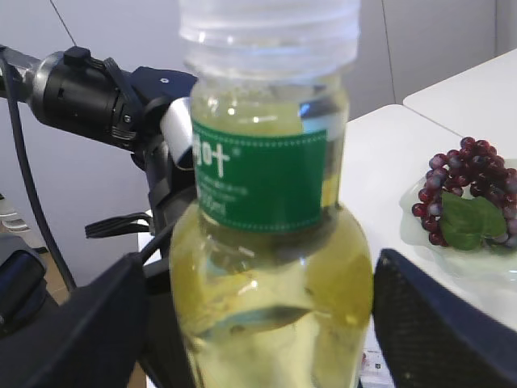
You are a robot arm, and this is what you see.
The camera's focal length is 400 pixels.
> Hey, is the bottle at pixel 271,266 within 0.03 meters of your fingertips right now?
Yes.
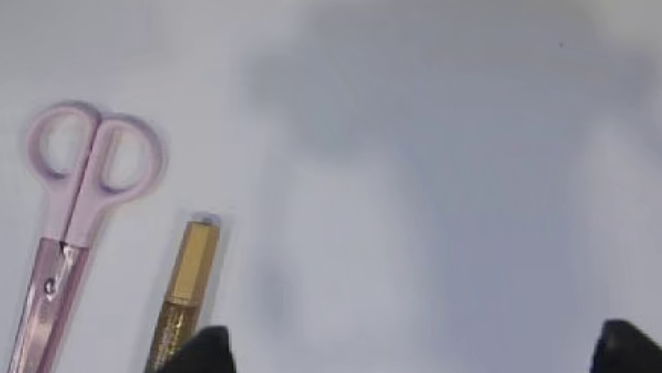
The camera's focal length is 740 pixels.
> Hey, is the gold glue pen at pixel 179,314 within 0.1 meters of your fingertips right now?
No.
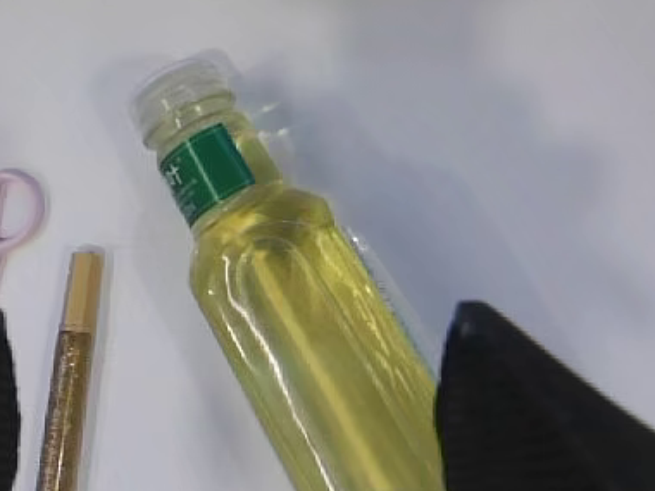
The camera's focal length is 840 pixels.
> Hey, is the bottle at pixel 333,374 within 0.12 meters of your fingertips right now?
No.
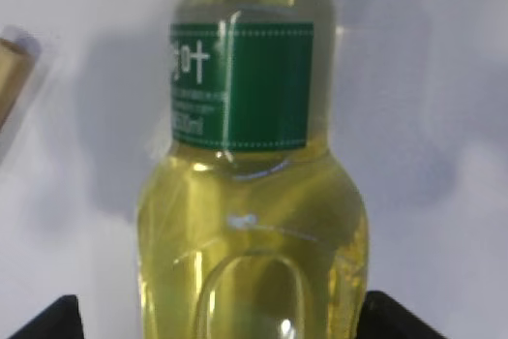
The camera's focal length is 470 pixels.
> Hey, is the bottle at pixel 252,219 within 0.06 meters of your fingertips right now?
Yes.
